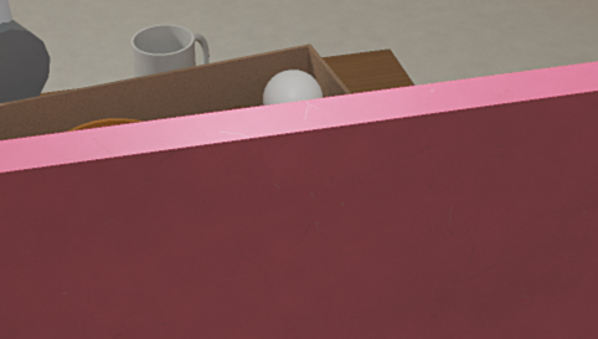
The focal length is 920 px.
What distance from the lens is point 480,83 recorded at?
1.219 feet

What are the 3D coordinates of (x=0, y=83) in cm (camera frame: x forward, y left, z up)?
(102.4, 34.2, 9.8)

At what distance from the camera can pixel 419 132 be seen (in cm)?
35.8

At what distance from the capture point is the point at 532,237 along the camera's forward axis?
410 millimetres

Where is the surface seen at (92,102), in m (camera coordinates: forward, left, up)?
(1.035, 0.237, 0.077)

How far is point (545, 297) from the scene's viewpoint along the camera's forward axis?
436 millimetres

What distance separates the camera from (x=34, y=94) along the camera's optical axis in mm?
1065

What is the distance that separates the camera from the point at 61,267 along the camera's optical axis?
35.4 cm

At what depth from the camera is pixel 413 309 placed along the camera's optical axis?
419 mm

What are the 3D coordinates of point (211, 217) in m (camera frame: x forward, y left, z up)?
(0.358, 0.034, -0.019)

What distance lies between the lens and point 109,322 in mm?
378

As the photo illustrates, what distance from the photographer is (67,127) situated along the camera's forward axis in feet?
3.418
